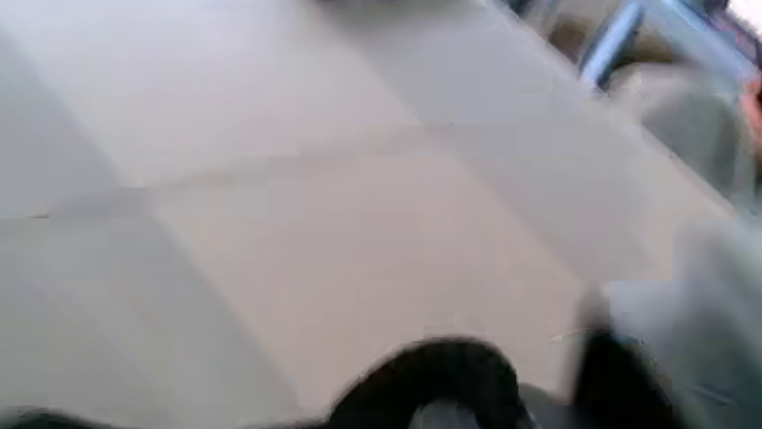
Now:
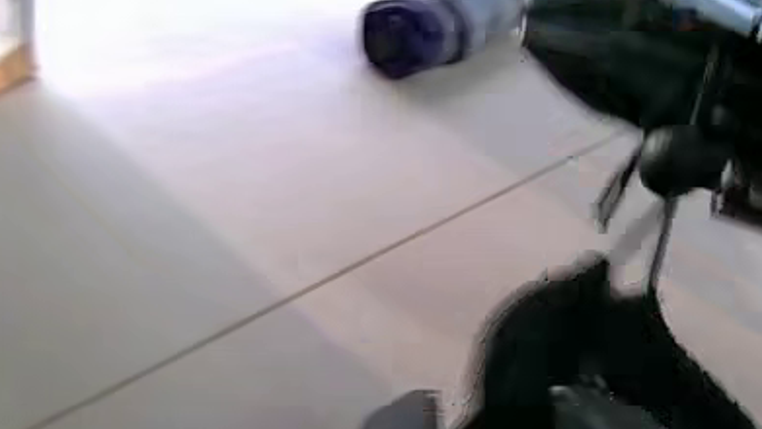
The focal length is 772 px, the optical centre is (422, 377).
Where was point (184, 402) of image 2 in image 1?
out of view
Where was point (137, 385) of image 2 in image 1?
out of view
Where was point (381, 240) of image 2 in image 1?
[264, 156]
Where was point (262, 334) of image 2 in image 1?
[100, 227]
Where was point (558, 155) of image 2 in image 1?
[478, 111]
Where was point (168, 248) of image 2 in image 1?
[8, 111]
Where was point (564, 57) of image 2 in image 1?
moved
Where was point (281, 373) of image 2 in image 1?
[112, 273]
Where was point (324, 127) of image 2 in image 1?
[229, 25]
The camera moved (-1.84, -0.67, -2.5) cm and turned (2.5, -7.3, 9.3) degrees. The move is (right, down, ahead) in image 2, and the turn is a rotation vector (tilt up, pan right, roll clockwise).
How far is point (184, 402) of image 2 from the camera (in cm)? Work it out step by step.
In image 1: out of view, so can't triangulate
Depth by eye: about 25.4 cm
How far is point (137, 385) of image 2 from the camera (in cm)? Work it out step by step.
In image 1: out of view, so can't triangulate
Depth by eye: about 25.3 cm
